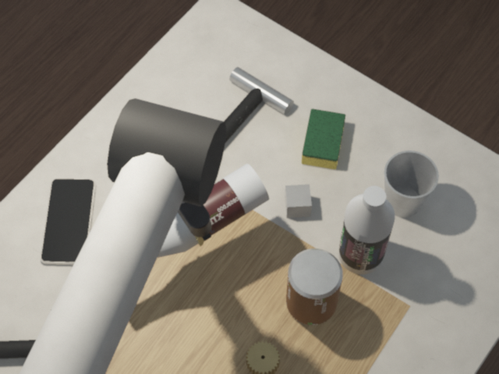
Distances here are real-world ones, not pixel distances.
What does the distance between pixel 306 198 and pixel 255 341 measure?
22.7 centimetres

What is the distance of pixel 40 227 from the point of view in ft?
4.731

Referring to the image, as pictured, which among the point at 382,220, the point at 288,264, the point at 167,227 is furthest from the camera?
the point at 288,264

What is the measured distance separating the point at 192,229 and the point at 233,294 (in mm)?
257

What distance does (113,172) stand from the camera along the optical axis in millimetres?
1037

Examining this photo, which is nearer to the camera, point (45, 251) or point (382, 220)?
point (382, 220)

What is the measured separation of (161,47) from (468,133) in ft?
3.391

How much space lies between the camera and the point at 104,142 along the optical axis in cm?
151.1

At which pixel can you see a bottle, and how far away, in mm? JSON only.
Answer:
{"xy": [366, 231], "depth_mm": 1285}

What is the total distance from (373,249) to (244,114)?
12.90 inches

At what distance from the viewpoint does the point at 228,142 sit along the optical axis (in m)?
1.511

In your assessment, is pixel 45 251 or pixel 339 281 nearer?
pixel 339 281

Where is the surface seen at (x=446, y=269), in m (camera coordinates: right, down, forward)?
(0.290, 0.122, 1.405)

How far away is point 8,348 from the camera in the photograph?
1325 mm

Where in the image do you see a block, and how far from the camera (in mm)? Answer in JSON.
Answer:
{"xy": [298, 201], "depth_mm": 1419}

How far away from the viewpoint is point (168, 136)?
1.013m

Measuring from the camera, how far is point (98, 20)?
99.70 inches

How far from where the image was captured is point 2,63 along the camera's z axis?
2469mm

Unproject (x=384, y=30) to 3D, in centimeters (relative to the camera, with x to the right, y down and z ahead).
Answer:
(35.6, -41.2, 251.1)
